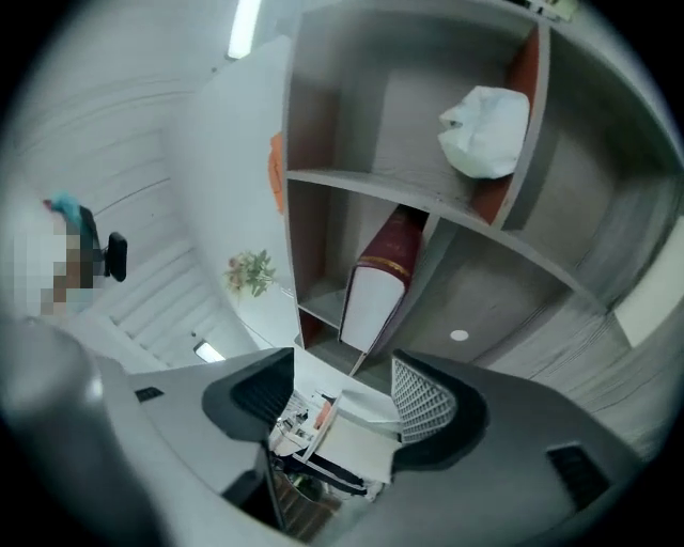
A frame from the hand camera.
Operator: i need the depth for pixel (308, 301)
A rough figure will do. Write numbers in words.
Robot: Forty-three centimetres.
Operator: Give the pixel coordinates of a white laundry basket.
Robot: White laundry basket not visible.
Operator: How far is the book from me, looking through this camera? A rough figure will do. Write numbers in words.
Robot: Twelve centimetres.
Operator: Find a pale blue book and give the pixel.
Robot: No pale blue book visible.
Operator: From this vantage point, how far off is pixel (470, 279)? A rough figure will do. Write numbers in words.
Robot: Thirty centimetres.
